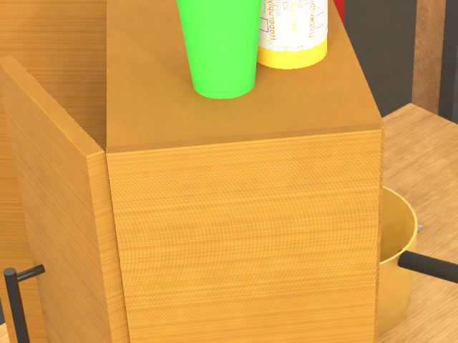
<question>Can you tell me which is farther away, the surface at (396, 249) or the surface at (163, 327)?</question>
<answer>surface at (396, 249)</answer>
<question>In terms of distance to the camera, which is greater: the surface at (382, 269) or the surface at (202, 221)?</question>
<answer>surface at (382, 269)</answer>
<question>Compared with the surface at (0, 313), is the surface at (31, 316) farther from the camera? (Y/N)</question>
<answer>N</answer>
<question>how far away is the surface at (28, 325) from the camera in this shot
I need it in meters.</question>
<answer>1.33</answer>
